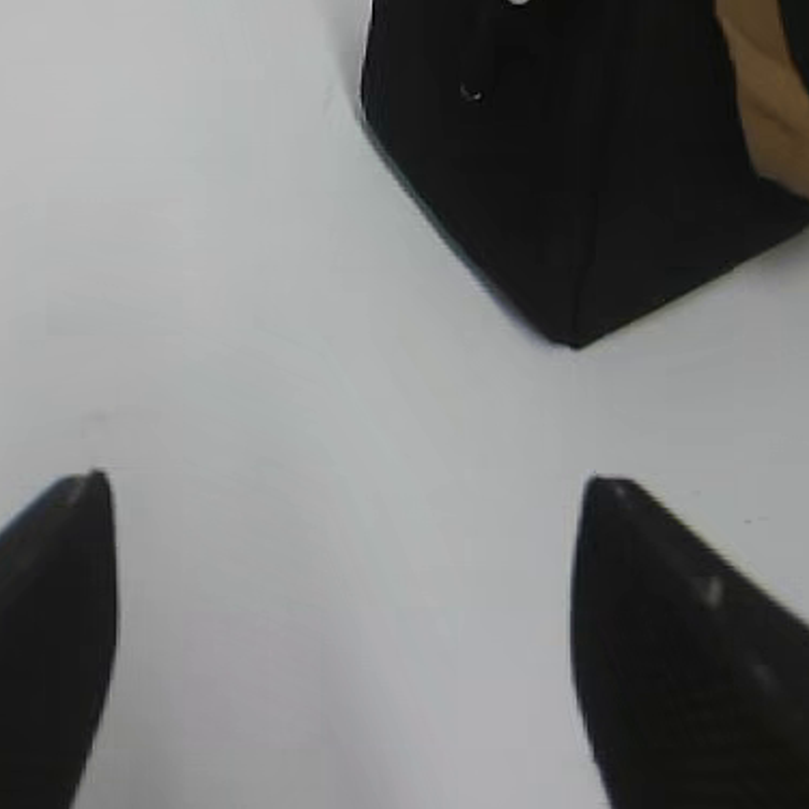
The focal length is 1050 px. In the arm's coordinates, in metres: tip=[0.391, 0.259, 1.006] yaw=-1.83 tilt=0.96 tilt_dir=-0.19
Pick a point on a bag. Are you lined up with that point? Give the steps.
Bag: pixel (644, 67)
Going straight down, the gripper lands: below the image
Error right in the image ≈ 0.073 m
Error up in the image ≈ 0.167 m
Image right, in the arm's axes = (cos(yaw), sin(yaw)) = (cos(-1.83), sin(-1.83)) = (-0.256, -0.967)
Image up, in the arm's axes = (-sin(yaw), cos(yaw)) = (0.967, -0.256)
Move = error right × image right + error up × image up = 0.073 × (-0.256, -0.967) + 0.167 × (0.967, -0.256) = (0.143, -0.113) m
Goal = tip + move = (0.391, 0.259) + (0.143, -0.113) = (0.534, 0.146) m
Length of the move = √(0.143² + (-0.113)²) = 0.182 m
Lined up (within 0.02 m)? 0.182 ≥ 0.02, so no
